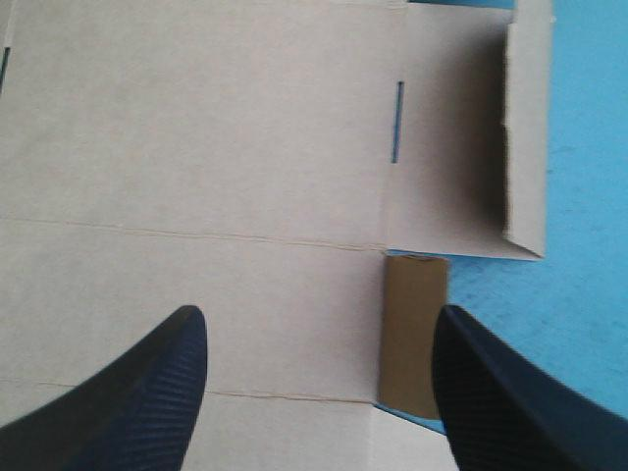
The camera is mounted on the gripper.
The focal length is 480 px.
**Question:** Depth estimate for pixel (x=454, y=416), please. (Unit: centimeters) No need to be exact. Digits only.
**Answer:** 11

**Question:** In this picture, how far from the camera is pixel (x=583, y=305) in centimeters? No need to be exact. Digits only.
**Answer:** 33

**Question:** Distance, pixel (x=454, y=416) to pixel (x=64, y=221) in centimeters? No need to be exact. Digits only.
**Answer:** 29

**Question:** Where along the depth axis is pixel (x=549, y=270), counting from the camera in centimeters? No need to be exact. Digits only.
**Answer:** 33

**Question:** What's the camera depth reading for pixel (x=36, y=39) in centimeters? No need to be exact. Digits only.
**Answer:** 34

**Question:** How far is it from pixel (x=126, y=336) over to pixel (x=549, y=270) in centimeters? No need to be exact. Digits only.
**Answer:** 28

**Question:** What depth does the camera see pixel (x=591, y=448) at in centimeters? No need to be exact. Digits only.
**Answer:** 6

**Question:** From where this photo was taken, how far away is pixel (x=126, y=336) in centimeters? No need to be exact. Digits only.
**Answer:** 31

